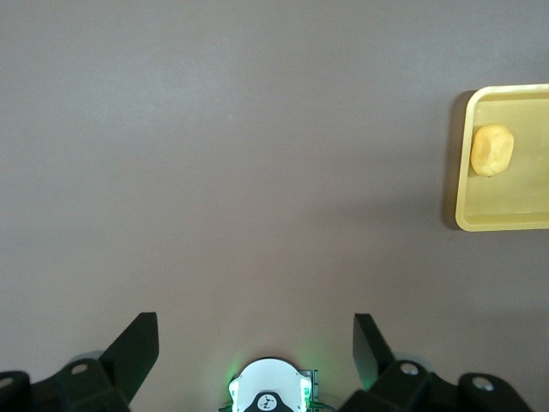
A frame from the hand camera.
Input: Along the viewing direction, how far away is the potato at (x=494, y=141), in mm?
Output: Approximately 577 mm.
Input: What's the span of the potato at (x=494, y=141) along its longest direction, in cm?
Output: Approximately 9.1 cm.
